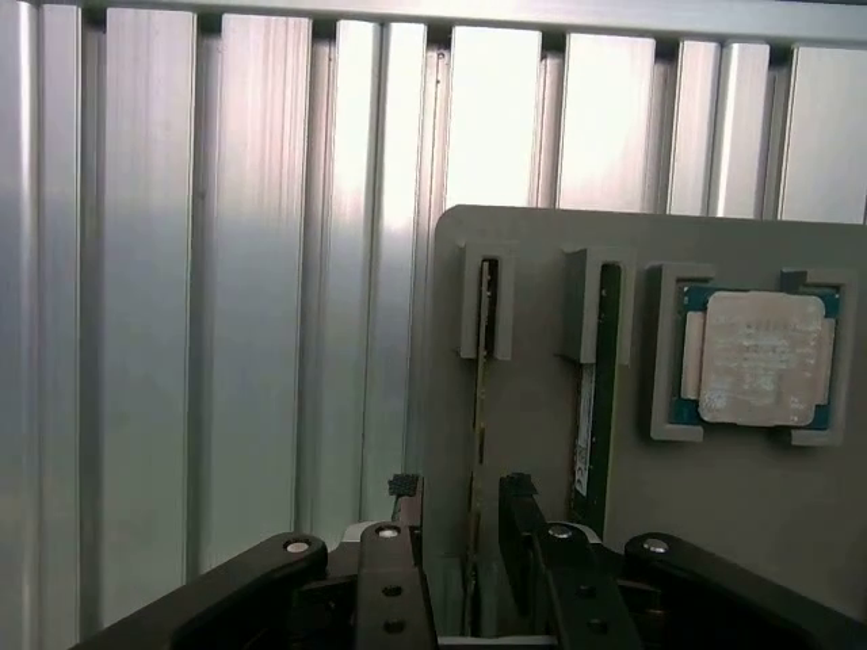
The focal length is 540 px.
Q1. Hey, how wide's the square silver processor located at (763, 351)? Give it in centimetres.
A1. About 4.0 centimetres across.

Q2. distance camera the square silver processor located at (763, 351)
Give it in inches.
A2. It's about 6.7 inches away.

